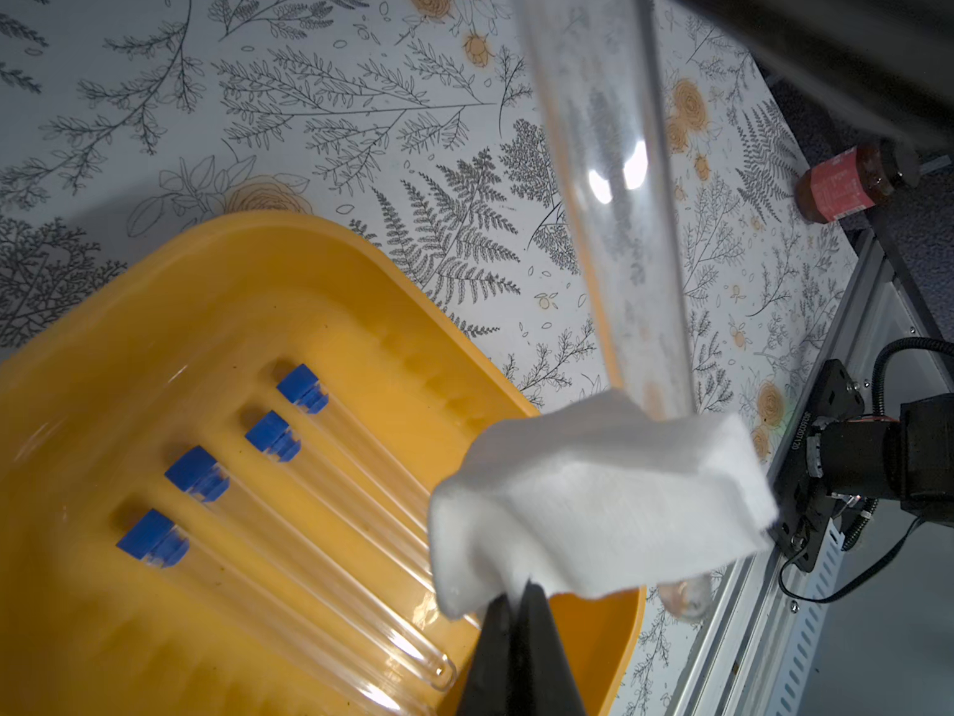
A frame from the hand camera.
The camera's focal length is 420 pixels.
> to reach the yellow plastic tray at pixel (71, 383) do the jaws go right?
nope
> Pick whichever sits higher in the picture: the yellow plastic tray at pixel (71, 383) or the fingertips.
the yellow plastic tray at pixel (71, 383)
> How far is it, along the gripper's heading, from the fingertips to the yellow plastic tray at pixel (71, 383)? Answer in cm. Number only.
5.0
